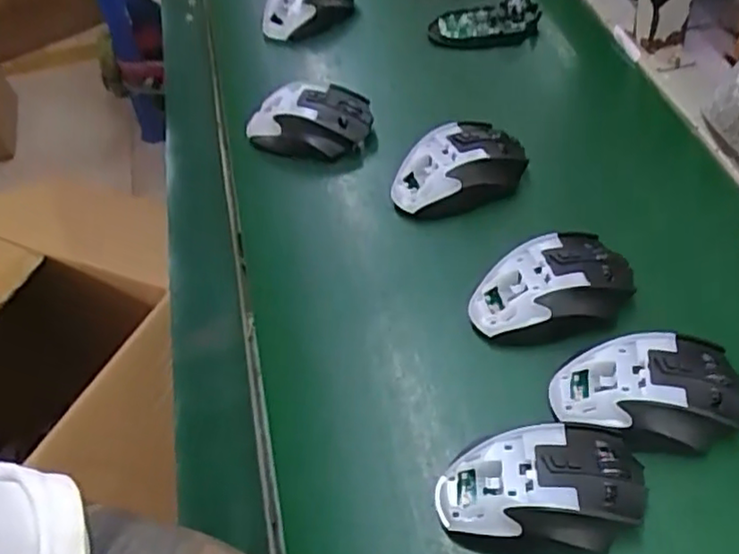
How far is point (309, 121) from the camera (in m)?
0.577
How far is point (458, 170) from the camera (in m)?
0.527
